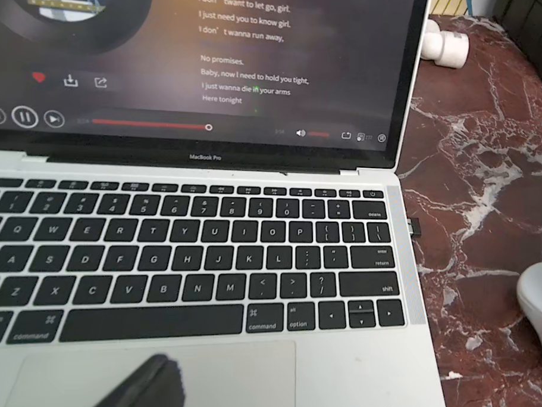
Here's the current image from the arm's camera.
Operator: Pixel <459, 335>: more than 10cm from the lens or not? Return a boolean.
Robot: true
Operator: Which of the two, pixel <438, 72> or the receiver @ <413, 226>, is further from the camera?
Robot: pixel <438, 72>
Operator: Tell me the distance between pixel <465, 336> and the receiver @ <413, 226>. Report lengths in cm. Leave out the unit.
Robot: 7.8
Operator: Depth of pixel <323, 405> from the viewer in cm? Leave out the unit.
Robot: 23.3
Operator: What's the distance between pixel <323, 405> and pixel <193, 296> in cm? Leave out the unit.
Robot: 9.6
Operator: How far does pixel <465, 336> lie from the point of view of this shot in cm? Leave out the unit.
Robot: 25.8
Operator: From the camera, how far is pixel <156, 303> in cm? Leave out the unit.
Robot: 26.6
